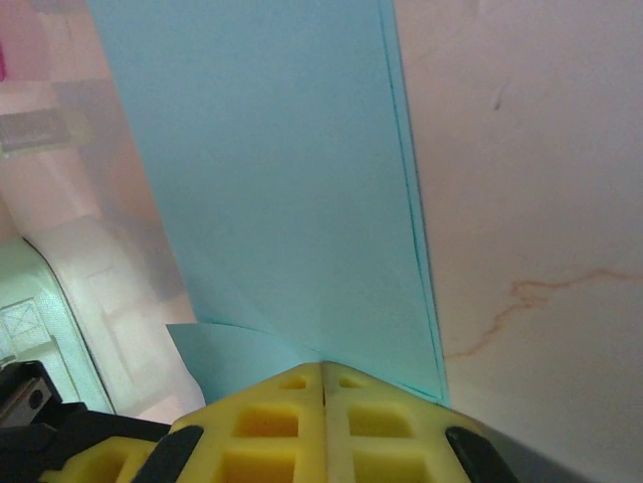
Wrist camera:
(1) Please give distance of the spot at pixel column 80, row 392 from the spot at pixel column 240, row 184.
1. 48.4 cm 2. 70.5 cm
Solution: 1
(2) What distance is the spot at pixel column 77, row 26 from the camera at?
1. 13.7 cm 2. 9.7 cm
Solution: 1
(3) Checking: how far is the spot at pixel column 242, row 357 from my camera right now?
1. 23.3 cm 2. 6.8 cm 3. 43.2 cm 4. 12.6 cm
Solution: 4
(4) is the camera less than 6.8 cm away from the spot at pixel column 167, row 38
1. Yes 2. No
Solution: 2
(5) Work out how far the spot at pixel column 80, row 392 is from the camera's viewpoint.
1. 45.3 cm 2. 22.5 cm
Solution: 1
